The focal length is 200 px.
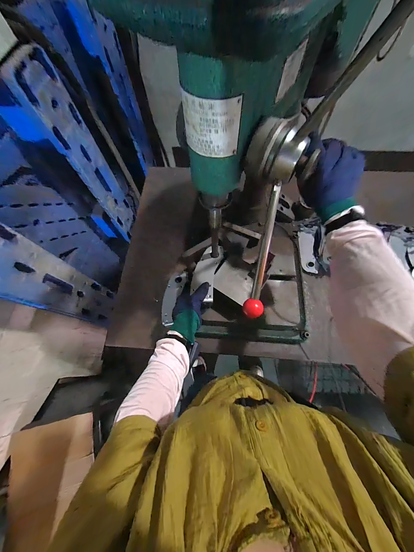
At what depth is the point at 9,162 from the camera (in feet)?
1.807

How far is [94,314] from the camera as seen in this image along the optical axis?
2.800ft

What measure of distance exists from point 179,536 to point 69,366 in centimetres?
102.7

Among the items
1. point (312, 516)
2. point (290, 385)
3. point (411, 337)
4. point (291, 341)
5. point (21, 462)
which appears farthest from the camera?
point (290, 385)

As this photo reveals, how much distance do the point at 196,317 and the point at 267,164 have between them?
350 mm

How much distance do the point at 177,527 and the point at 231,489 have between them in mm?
50

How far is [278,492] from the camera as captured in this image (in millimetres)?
165

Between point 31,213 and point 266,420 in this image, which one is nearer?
point 266,420

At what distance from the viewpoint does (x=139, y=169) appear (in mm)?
1076

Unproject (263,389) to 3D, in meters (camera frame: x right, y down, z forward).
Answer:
(0.108, 0.218, 0.380)

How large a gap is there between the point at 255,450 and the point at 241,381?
0.213 m

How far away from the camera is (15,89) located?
45.0cm

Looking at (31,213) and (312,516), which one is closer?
(312,516)

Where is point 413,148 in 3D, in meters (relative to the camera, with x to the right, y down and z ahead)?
(1.244, -0.765, 1.193)

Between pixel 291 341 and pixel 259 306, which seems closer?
pixel 259 306

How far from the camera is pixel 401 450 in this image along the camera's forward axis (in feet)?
0.598

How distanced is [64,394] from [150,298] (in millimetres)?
1001

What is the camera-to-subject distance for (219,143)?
0.774 feet

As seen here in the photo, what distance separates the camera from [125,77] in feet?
2.681

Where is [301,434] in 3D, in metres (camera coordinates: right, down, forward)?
(0.102, 0.171, 0.213)

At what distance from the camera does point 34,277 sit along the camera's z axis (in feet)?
1.797

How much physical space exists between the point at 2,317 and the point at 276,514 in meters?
0.854

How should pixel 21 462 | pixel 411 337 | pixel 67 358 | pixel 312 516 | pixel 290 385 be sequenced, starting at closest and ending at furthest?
pixel 312 516
pixel 411 337
pixel 21 462
pixel 67 358
pixel 290 385
